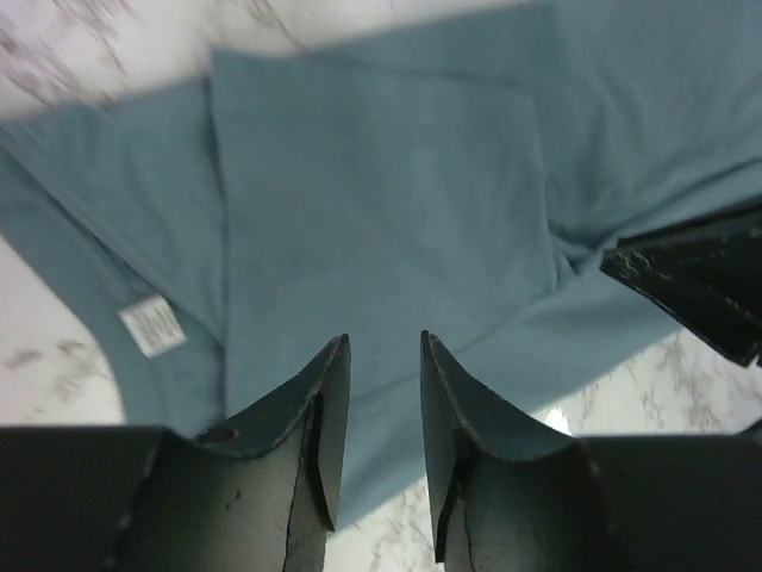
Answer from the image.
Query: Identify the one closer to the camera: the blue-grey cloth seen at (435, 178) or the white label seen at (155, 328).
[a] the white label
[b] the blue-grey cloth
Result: a
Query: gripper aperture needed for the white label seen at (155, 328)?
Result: 0.022 m.
